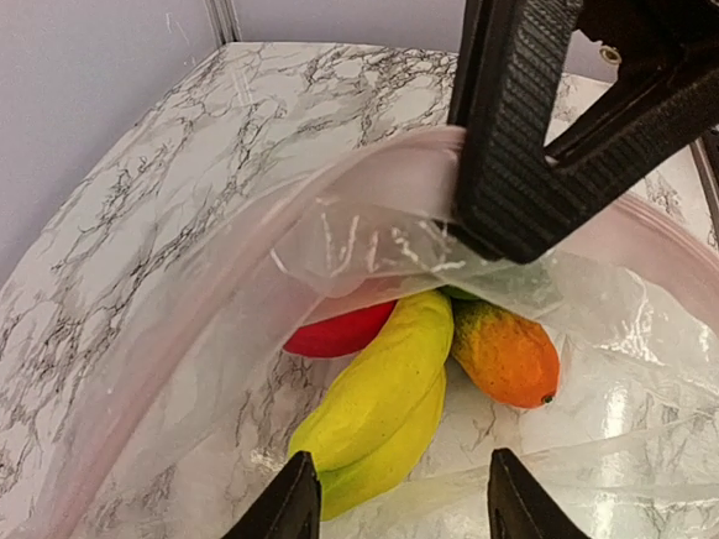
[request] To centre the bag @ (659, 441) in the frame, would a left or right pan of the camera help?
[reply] right
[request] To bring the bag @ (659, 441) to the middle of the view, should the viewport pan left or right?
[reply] right
